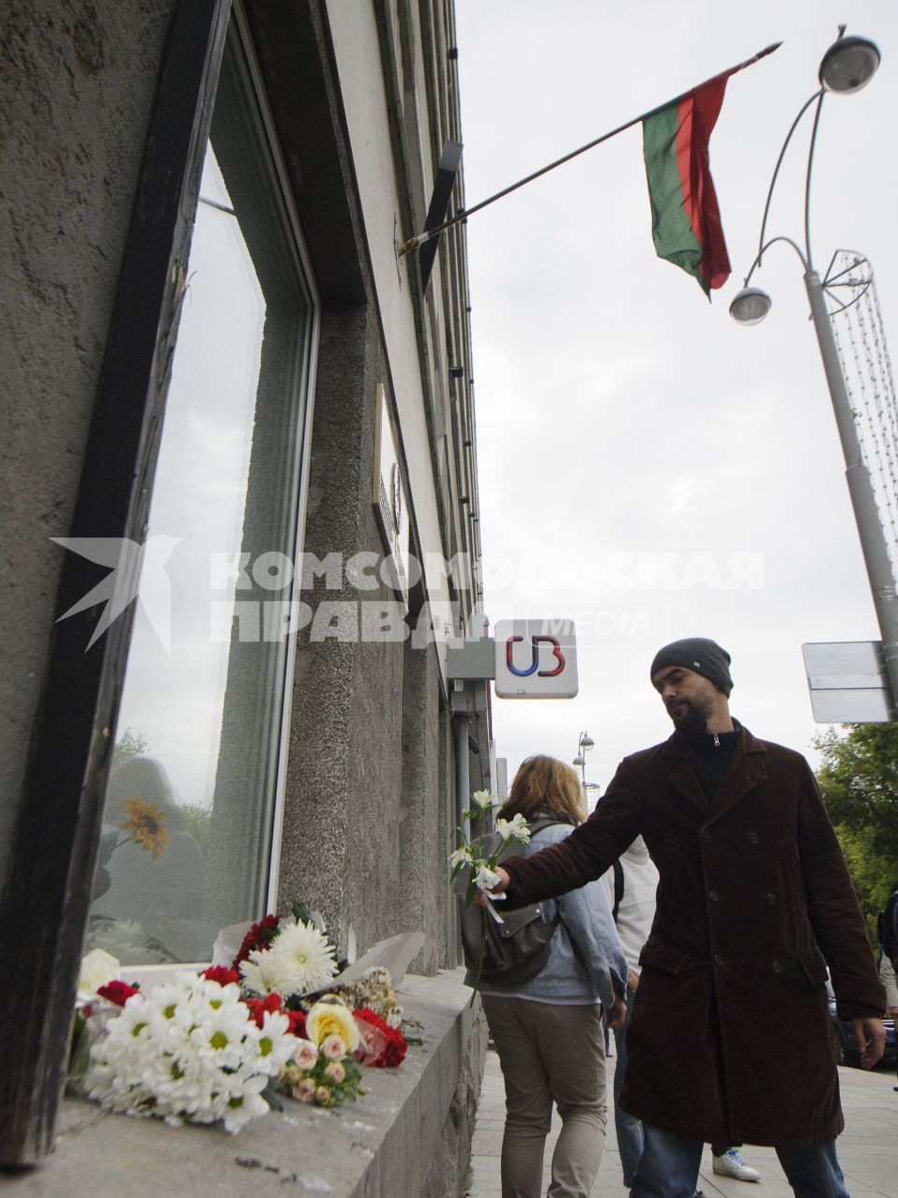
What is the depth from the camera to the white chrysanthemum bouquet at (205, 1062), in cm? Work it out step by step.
Edge pixels: (105, 1028), (279, 1075)
Real span parallel to the image plane ≈ 25.5 cm
Span in pixels = √((279 - 105)² + (1075 - 1028)²) = 180 px
Focal length ≈ 920 px
Distance from the camera = focal length × real span / span in pixels = 920 × 25.5 / 180 = 130.3 cm
